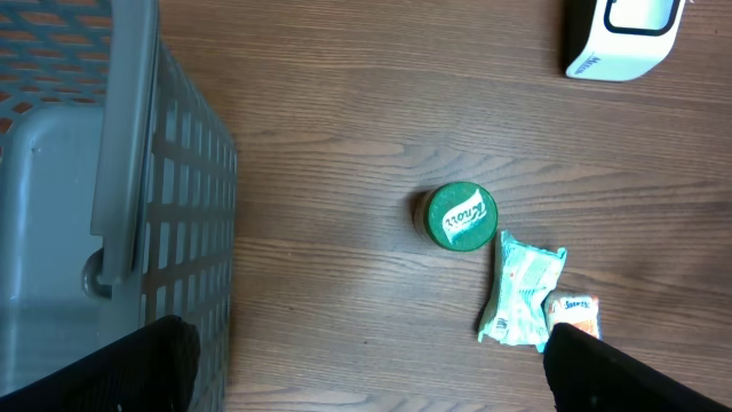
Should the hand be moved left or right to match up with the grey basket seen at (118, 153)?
Left, no doubt.
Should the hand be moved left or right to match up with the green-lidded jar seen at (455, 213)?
Right, no doubt.
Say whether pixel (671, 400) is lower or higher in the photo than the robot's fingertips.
Pixel (671, 400) is lower in the photo.
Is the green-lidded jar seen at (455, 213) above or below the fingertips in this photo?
The green-lidded jar seen at (455, 213) appears above the fingertips in the photo.
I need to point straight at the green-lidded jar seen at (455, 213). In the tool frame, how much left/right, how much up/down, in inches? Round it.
You'd move 3 inches right and 3 inches down.
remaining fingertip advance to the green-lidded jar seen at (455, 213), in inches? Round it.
It's 9 inches.
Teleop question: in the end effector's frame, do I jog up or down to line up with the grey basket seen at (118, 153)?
You'd move up.
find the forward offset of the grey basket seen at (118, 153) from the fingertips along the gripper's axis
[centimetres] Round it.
7 centimetres forward.
